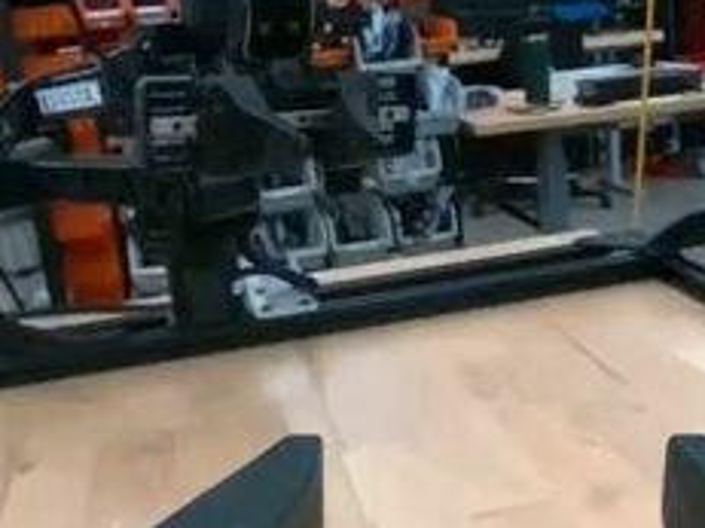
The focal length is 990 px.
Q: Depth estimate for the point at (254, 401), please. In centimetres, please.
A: 65.2 cm
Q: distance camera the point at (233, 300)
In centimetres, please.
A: 75.7 cm
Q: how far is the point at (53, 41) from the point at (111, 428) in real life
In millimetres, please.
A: 2044 mm
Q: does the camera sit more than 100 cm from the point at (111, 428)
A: no
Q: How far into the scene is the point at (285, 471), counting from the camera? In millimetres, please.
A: 93 mm
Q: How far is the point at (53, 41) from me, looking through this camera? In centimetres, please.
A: 248.4 cm
